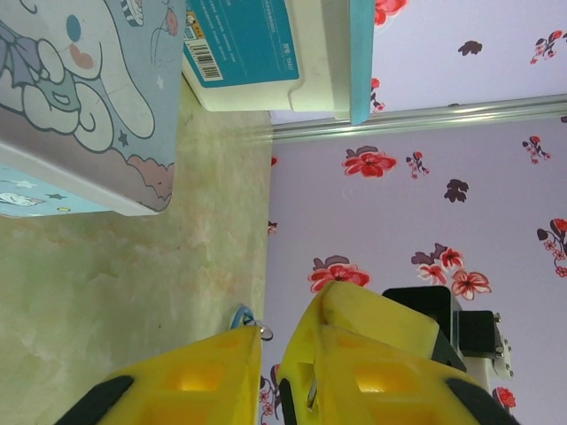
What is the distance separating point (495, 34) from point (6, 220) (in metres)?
0.752

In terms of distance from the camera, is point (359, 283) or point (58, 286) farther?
point (359, 283)

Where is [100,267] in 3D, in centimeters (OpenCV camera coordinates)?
(-11.5, 3.5, 21.7)

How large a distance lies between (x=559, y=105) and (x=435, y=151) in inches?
10.76

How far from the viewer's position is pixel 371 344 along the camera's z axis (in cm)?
7.6

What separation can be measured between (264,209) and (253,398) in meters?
0.596

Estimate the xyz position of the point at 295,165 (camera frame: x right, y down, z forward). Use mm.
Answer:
(28, -112, 828)

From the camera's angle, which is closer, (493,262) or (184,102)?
(184,102)

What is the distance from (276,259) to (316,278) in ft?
0.304

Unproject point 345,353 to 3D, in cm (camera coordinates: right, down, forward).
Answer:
(1.3, 2.9, 7.2)

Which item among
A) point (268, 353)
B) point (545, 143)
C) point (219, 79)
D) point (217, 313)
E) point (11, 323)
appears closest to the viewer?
point (11, 323)

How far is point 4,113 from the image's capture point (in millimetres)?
82

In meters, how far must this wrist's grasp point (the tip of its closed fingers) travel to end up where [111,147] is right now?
0.084

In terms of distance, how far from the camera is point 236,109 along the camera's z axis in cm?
38.4

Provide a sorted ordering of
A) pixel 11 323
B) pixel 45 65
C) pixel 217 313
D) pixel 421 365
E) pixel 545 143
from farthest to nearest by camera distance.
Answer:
pixel 545 143 > pixel 217 313 > pixel 11 323 > pixel 45 65 > pixel 421 365

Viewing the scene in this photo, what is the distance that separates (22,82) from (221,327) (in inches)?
14.53

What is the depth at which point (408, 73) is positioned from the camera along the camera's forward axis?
2.291 feet

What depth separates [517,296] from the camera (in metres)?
0.625

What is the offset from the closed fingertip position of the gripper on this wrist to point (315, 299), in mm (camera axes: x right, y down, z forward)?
(9, -1, 19)

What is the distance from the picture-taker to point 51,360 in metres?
0.177

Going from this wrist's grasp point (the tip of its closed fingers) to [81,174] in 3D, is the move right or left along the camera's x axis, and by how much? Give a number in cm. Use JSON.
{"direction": "left", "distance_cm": 6.3}

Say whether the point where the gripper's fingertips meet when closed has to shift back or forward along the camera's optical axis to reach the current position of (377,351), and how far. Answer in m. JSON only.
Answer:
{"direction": "back", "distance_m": 0.022}

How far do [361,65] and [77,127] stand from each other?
246mm

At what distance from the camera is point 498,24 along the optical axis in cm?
59.6

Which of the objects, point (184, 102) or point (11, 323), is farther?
point (184, 102)

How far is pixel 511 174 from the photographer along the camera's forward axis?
2.365 feet

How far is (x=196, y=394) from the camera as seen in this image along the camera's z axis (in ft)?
0.190
